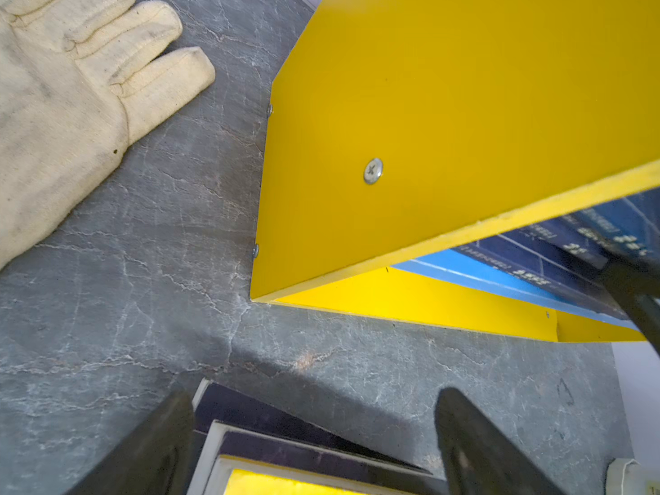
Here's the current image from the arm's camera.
Please report the distance between the lens and the yellow book at 315,491. Give it in inches. Answer in a sentence.

The distance between the lens and the yellow book at 315,491 is 5.9 in.

From the camera's point of view, is the desk at 105,320 more than 3 in away? Write 1 for yes and 0 for no.

1

How far back from the lens is the point at 419,125? Give it in inches. Answer in a sentence.

The image puts the point at 419,125 at a depth of 4.5 in.

